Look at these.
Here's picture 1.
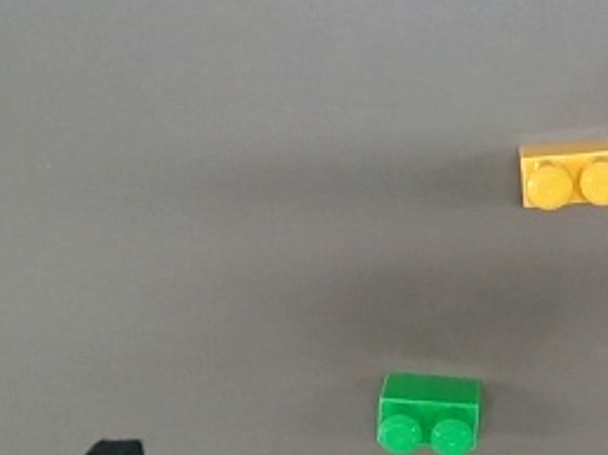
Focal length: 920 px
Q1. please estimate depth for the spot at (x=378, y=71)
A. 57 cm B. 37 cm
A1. A.

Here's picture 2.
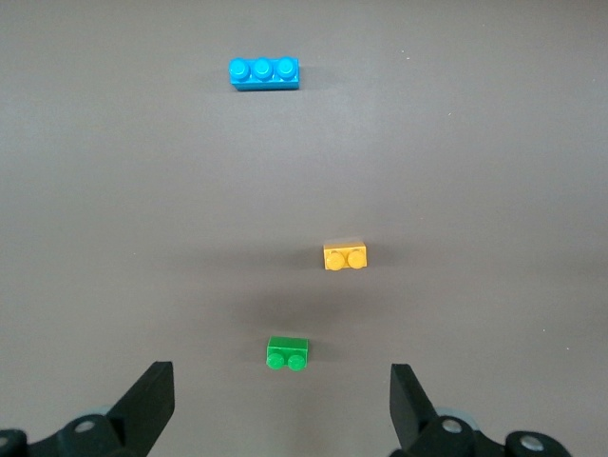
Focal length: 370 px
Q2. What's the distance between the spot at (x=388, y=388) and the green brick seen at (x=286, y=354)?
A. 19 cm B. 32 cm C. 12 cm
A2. A.

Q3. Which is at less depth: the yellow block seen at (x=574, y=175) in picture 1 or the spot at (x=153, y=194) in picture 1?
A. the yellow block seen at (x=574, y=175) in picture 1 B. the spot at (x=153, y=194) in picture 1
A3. A.

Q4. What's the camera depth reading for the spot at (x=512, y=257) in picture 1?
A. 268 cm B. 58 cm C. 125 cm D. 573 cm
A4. B.

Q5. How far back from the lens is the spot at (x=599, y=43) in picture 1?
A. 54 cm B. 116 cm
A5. A.

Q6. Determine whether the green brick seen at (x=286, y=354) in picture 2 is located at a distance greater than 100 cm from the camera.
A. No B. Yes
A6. A.

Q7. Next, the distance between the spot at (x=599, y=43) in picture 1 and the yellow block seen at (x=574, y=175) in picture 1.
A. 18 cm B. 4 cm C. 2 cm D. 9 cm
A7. D.

